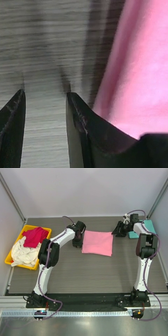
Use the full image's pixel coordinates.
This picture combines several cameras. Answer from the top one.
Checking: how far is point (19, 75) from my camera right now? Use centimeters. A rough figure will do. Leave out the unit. 14
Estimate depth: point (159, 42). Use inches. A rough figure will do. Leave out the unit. 6
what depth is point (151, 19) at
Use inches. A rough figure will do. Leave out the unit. 5
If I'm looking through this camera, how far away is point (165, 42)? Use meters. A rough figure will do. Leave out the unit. 0.15
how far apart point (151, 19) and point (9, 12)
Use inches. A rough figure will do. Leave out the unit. 3
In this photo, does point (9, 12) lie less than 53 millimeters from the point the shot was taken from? no
